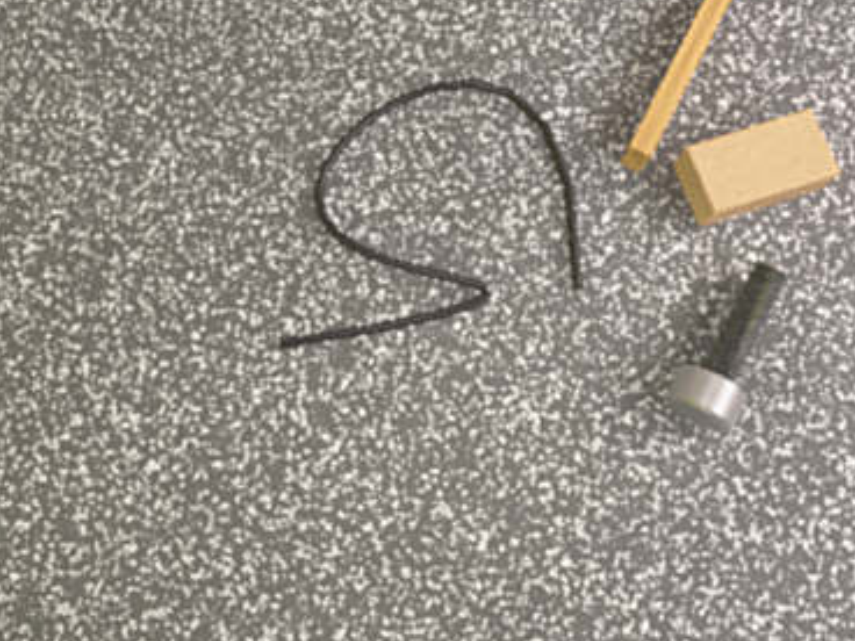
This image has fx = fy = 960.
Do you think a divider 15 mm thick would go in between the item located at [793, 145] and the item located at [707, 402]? yes
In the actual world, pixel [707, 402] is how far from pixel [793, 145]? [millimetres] 127 mm
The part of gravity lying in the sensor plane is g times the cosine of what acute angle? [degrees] 78 deg
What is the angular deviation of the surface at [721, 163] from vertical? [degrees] 90 deg
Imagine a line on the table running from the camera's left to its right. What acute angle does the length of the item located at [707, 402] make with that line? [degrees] 60 deg
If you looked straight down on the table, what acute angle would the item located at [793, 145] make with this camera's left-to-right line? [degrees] 18 deg
